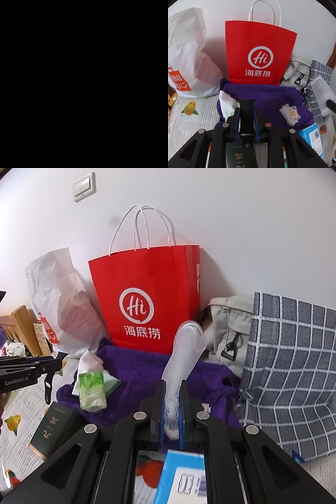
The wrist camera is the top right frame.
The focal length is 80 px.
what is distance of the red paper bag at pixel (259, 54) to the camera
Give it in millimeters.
245 millimeters

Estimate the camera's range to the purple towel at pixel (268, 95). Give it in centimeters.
33.6 centimeters

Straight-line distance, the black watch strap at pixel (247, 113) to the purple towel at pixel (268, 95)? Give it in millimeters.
237 millimeters

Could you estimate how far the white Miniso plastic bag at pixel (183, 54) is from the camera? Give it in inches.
5.2 inches

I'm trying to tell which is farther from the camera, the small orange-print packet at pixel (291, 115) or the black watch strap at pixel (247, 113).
the small orange-print packet

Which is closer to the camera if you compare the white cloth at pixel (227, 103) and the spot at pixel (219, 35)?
the white cloth at pixel (227, 103)

